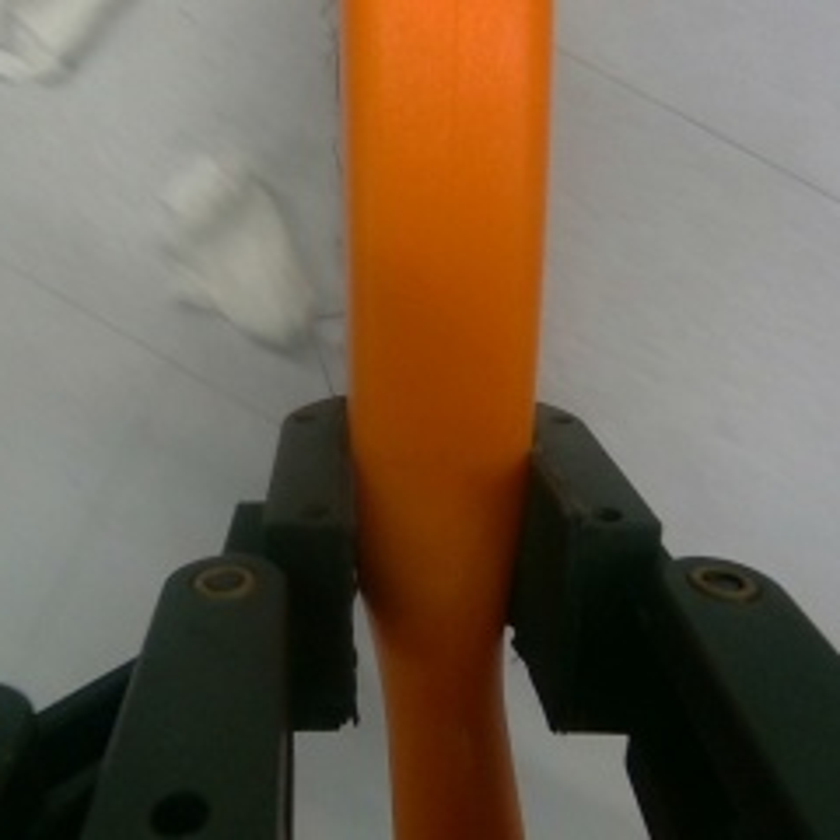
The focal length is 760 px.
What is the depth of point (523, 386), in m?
0.086
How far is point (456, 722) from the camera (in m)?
0.094
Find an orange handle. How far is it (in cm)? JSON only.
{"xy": [446, 57], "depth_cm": 7.6}
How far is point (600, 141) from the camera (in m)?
0.145
